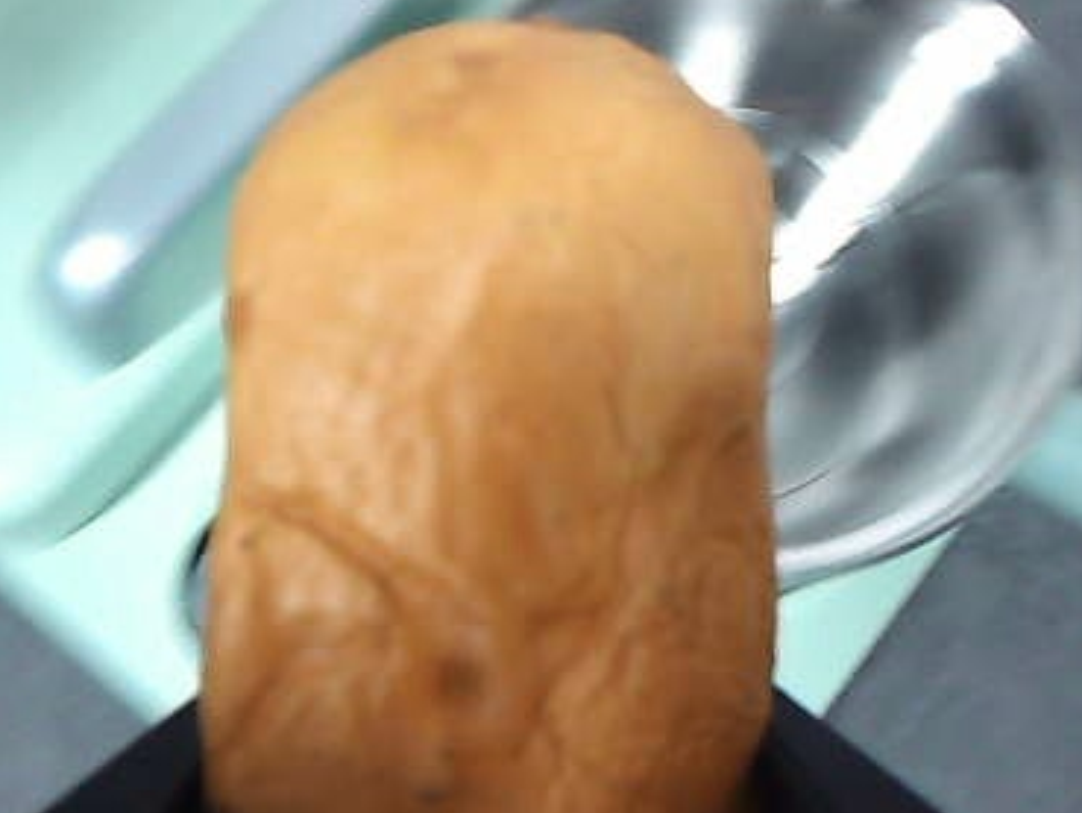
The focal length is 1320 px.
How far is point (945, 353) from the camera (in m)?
0.32
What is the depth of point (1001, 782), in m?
0.41
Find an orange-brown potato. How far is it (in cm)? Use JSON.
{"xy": [491, 529], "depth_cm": 9.5}
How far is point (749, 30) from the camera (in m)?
0.32
